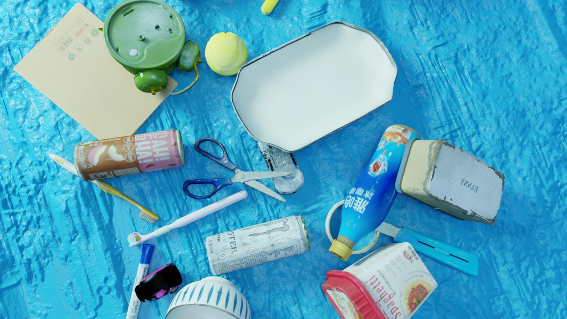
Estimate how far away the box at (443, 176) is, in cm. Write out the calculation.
Edge pixels: (402, 158), (501, 200)
Actual span across the line of sight ≈ 15.7 cm
Apparent span = √((501 - 402)² + (200 - 158)²) = 108 px
Focal length ≈ 410 px
Distance = focal length × actual span / apparent span = 410 × 15.7 / 108 = 59.6 cm
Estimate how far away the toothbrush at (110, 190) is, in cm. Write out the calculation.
Edge pixels: (50, 153), (156, 220)
Actual span across the line of sight ≈ 19.0 cm
Apparent span = √((156 - 50)² + (220 - 153)²) = 125 px
Distance = focal length × actual span / apparent span = 410 × 19.0 / 125 = 62.3 cm
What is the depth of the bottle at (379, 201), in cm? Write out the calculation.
Edge pixels: (412, 128), (338, 257)
Actual span across the line of sight ≈ 22.1 cm
Apparent span = √((412 - 338)² + (257 - 128)²) = 149 px
Distance = focal length × actual span / apparent span = 410 × 22.1 / 149 = 60.8 cm
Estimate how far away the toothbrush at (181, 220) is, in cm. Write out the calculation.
Edge pixels: (129, 241), (247, 195)
Actual span across the line of sight ≈ 19.3 cm
Apparent span = √((247 - 129)² + (241 - 195)²) = 127 px
Distance = focal length × actual span / apparent span = 410 × 19.3 / 127 = 62.3 cm
